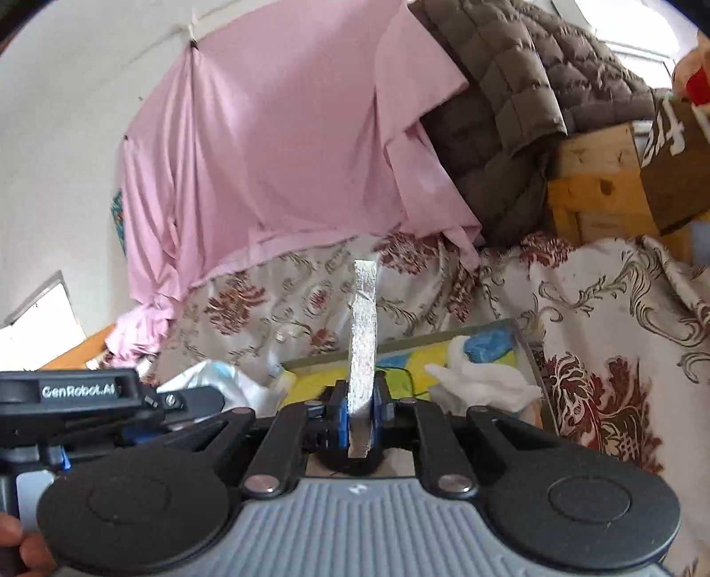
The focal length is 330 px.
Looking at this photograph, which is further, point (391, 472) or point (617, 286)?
point (617, 286)

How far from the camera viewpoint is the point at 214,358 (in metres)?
0.54

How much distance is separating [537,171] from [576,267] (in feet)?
0.91

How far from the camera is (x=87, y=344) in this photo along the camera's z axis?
2.043 ft

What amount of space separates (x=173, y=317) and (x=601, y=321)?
0.92 meters

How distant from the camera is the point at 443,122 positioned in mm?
600

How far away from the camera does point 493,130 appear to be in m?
0.55

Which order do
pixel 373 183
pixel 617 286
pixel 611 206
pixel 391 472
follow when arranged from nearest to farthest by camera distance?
pixel 391 472 < pixel 617 286 < pixel 611 206 < pixel 373 183

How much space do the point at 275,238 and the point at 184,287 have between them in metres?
0.36

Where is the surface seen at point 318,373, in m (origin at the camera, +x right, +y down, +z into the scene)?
(-0.061, 0.097, 0.475)

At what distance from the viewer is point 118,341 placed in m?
0.67

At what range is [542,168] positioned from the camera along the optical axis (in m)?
0.50

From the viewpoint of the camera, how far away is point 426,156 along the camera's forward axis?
627 millimetres

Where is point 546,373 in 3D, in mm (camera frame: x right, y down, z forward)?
(179, 63, 273)

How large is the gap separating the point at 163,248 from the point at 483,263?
1014 mm

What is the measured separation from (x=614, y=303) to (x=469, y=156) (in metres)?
0.46

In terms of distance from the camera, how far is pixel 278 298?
0.62 m

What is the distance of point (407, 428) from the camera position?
9.1 centimetres

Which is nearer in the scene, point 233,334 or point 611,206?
point 611,206

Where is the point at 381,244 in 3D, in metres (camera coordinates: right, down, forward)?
(0.041, -0.118, 0.613)

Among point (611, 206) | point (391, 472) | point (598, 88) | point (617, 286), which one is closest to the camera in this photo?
point (391, 472)

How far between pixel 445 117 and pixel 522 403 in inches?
24.51

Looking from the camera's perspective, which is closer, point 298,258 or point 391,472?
point 391,472
